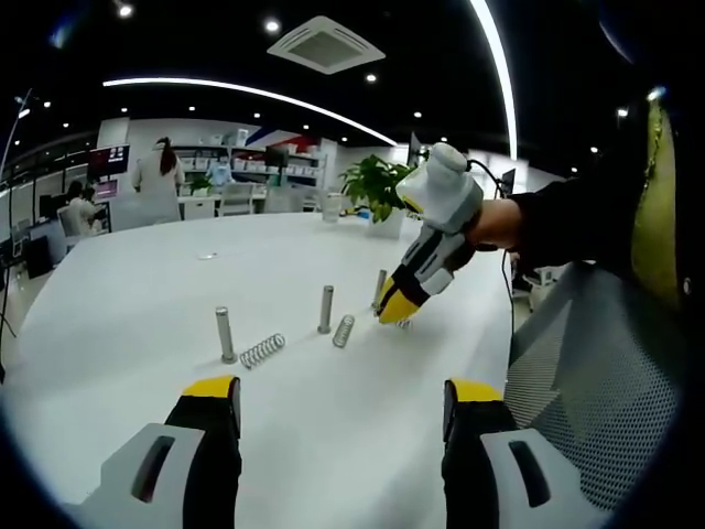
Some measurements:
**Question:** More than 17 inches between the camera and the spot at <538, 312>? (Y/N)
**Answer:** N

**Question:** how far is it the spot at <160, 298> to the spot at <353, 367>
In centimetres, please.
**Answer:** 30.3 centimetres

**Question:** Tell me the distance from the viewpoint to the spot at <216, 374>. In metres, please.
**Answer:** 0.179 metres

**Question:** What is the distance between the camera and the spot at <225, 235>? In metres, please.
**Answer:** 0.678 metres

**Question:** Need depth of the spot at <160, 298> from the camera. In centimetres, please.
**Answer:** 27.3 centimetres

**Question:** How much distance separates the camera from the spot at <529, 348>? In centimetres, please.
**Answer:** 26.4 centimetres

